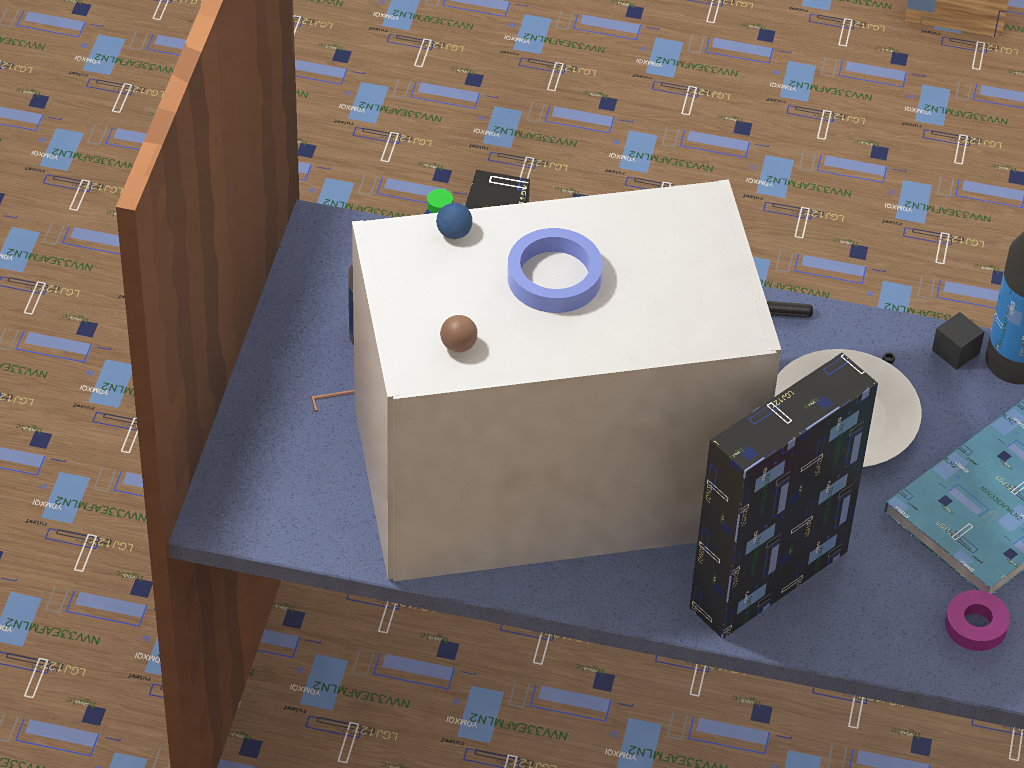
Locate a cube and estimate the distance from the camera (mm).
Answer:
(958, 340), 3744 mm

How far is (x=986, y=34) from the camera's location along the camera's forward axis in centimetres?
503.3

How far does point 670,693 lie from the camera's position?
420.2cm

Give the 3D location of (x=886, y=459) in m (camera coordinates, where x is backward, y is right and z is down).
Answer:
(-3.651, 0.434, 0.088)

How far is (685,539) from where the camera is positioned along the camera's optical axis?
11.747 feet

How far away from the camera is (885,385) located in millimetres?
3734

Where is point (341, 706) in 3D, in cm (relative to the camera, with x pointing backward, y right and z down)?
(-417.3, -22.6, 42.7)

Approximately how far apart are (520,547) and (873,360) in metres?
0.52

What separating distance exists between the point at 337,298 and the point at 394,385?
52.3cm

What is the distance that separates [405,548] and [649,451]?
0.968 feet

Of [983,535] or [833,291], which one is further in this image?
[833,291]

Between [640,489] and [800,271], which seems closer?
[640,489]

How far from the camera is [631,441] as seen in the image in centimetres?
342.4

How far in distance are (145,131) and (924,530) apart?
172.4cm

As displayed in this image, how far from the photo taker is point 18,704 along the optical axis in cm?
416.0

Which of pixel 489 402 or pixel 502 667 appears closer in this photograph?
pixel 489 402

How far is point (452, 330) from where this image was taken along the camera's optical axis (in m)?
3.31

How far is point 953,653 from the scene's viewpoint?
3.50 meters
